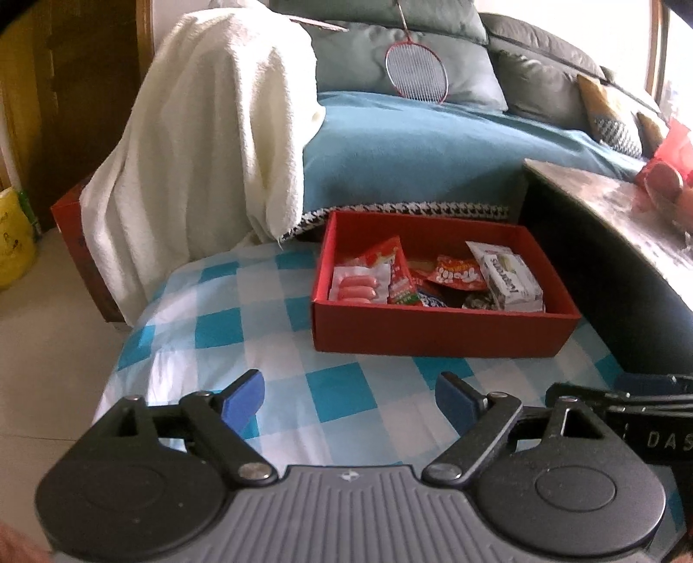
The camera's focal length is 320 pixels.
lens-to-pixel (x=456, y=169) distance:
16.5 inches
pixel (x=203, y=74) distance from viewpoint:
10.6 inches
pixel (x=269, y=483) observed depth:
2.2 inches
